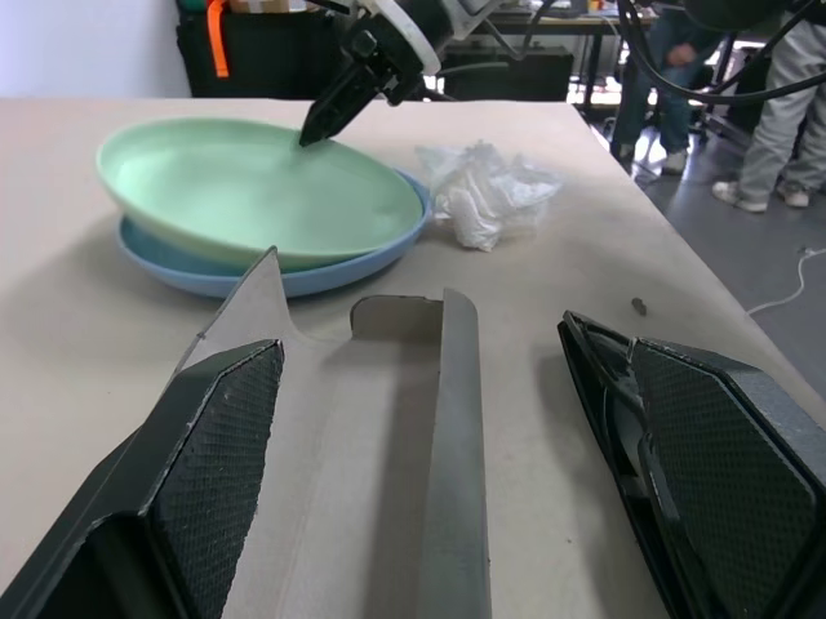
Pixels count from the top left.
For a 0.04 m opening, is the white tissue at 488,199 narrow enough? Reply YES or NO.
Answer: NO
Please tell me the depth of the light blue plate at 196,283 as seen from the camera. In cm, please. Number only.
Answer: 23.6
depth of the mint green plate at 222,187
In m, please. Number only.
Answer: 0.315
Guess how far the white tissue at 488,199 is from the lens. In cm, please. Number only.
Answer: 31.0
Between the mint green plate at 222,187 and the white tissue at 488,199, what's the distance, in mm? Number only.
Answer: 165
